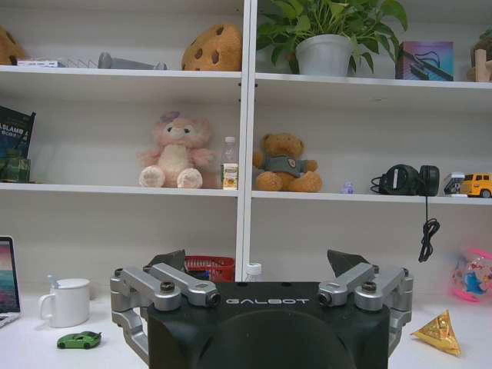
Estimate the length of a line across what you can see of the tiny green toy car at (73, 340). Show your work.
Physical size: about 8.5 cm
Edges: (58, 340), (101, 340)
Apparent size = 101 - 58 = 43 px
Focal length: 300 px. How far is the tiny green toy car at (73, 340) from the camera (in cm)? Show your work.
Distance = focal length * physical size / apparent size = 300 * 8.5 / 43 = 59.3 cm
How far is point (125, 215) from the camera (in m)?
1.085
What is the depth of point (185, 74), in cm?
87.6
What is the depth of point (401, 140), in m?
1.121
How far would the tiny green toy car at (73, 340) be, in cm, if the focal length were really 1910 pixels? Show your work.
Distance = focal length * physical size / apparent size = 1910 * 8.5 / 43 = 377.6 cm
